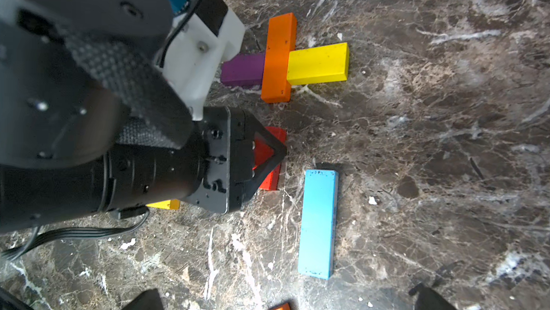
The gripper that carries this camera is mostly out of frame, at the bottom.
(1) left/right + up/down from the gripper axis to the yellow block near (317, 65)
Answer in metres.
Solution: right: 0.032 metres / up: 0.055 metres
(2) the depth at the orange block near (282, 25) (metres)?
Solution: 0.272 metres
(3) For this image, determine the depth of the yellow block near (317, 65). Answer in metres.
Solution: 0.245 metres
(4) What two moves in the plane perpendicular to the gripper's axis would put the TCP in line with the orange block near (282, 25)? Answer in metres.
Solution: left: 0.003 metres / up: 0.088 metres
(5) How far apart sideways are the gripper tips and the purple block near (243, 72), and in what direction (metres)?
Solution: left: 0.048 metres
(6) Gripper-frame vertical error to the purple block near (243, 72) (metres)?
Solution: up: 0.043 metres
